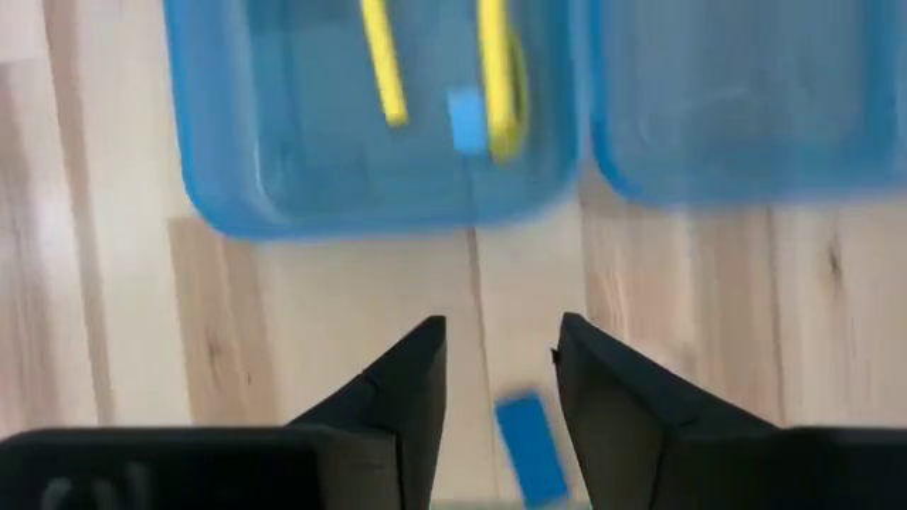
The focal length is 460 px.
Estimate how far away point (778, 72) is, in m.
0.182
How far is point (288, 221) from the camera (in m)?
0.184
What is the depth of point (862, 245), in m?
0.183
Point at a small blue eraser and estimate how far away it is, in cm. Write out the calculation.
Location: (464, 98)
Edge pixels: (464, 88), (471, 153)
Size in the image = sqrt((471 - 464)^2 + (153 - 88)^2) = 65 px
True size ≈ 2.8 cm
Depth = focal length * true size / size in the image = 460 * 2.8 / 65 = 19.8 cm
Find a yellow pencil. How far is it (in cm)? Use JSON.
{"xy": [379, 34], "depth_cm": 18.9}
